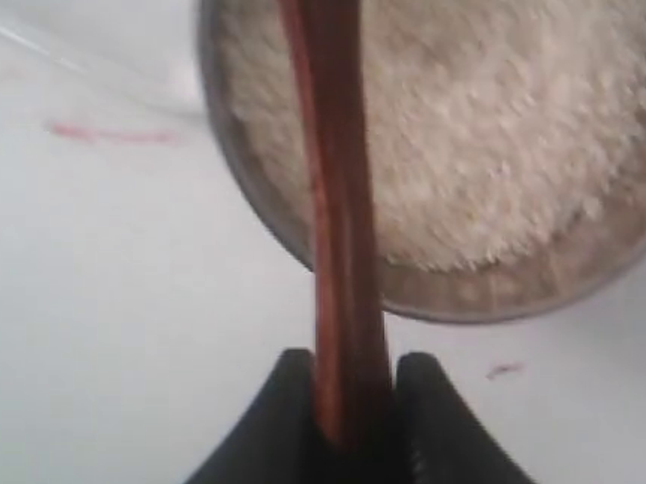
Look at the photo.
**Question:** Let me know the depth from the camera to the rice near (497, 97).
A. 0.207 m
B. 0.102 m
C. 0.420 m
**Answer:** A.

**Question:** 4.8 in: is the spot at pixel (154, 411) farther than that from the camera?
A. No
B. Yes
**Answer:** B.

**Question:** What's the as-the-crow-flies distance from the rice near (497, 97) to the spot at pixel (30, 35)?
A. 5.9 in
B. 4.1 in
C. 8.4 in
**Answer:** A.

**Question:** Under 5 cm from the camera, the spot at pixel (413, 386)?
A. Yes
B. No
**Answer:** B.

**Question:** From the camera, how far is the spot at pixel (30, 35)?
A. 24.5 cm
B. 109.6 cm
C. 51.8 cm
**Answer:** A.

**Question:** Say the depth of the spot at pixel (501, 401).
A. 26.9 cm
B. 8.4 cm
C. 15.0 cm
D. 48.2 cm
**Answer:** A.

